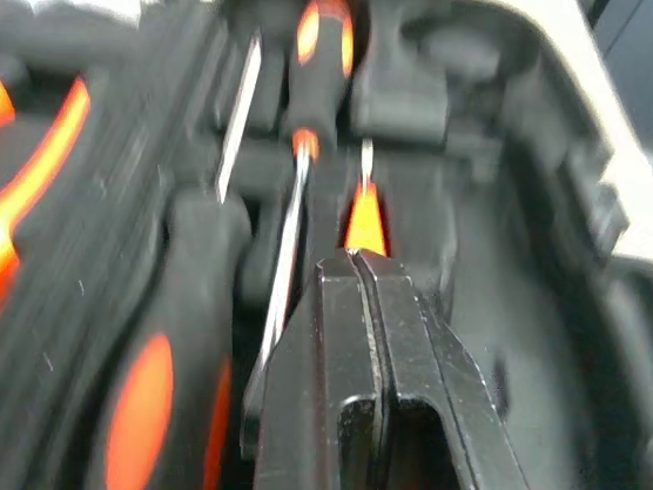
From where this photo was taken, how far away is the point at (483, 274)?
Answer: Maybe 5.3 inches.
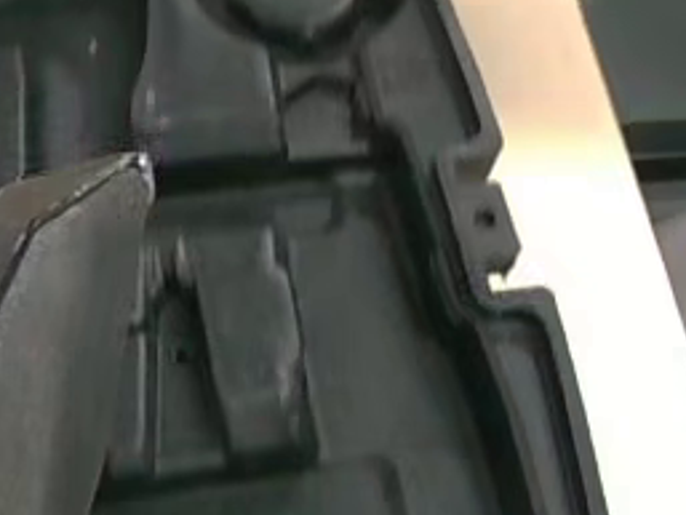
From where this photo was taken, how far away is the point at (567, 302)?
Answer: Maybe 9.6 inches.
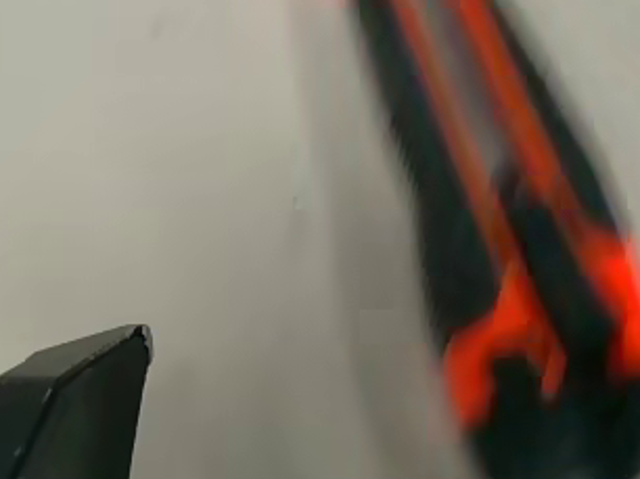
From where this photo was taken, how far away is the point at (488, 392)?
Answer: Maybe 4.8 inches.
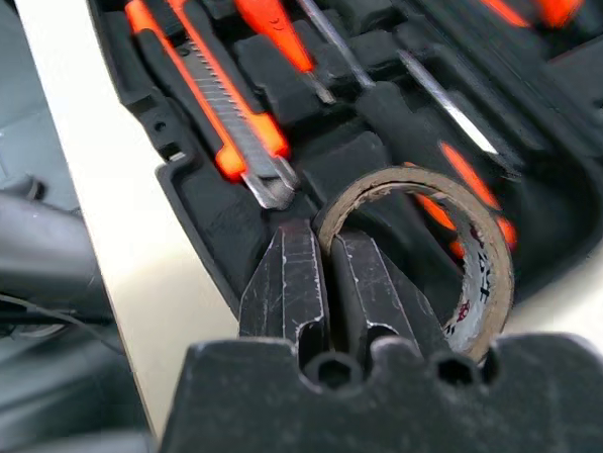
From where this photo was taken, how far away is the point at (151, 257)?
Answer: Maybe 6.2 inches.
